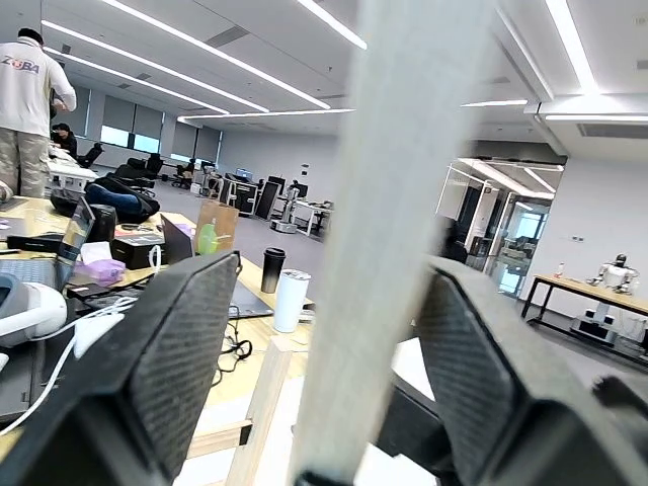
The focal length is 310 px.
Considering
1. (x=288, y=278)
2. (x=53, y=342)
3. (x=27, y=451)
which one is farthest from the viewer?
(x=288, y=278)

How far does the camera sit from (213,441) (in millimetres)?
337

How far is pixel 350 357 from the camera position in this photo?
78 millimetres

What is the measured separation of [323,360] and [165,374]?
0.038m

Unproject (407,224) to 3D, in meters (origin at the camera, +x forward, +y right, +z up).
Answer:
(0.070, 0.019, 0.006)

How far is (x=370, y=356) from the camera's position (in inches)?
3.06

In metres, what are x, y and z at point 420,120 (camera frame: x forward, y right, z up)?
(0.065, 0.021, 0.028)

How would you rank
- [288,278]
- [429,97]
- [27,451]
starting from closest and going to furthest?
[27,451]
[429,97]
[288,278]

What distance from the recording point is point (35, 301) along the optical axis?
0.562 m

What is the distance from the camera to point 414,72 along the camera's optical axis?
0.064 meters

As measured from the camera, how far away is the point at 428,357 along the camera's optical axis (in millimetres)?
78

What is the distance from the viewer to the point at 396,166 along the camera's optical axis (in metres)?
0.067

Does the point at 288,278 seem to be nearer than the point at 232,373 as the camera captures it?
No

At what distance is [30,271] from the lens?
86.5cm

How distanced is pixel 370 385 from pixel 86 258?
3.539 ft

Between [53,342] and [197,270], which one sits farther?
[53,342]

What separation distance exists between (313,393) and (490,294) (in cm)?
5.2

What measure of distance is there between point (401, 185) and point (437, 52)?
0.087 feet

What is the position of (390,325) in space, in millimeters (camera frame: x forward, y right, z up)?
(75, 17, -18)

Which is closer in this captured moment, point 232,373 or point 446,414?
point 446,414

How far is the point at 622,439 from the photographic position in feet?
0.136

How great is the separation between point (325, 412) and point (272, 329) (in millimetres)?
849

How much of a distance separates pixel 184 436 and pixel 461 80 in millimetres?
95
